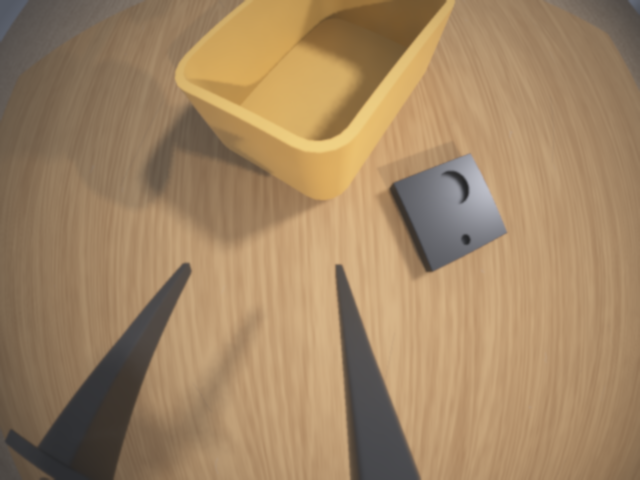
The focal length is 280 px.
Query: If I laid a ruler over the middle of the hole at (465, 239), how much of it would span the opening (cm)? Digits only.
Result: 0.8
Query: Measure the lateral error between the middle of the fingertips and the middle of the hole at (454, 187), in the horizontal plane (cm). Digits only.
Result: 13.4
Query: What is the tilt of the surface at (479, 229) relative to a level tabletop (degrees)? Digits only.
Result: 0
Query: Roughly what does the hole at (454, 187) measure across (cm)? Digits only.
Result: 2.6
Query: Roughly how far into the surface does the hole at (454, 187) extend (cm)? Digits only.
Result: 0.6
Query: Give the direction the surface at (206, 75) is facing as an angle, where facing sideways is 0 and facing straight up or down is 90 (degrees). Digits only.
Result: 0
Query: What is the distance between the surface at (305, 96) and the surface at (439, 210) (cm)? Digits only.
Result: 13.6
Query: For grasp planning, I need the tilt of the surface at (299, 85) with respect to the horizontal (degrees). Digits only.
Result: 0
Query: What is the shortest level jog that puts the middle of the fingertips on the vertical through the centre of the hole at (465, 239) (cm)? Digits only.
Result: 12.9
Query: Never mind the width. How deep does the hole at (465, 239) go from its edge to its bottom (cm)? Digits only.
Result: 0.5
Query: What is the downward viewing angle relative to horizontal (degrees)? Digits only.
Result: 83
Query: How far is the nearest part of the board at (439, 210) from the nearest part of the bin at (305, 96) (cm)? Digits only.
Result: 2.5
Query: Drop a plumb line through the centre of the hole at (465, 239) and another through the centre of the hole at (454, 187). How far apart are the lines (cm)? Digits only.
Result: 3.8
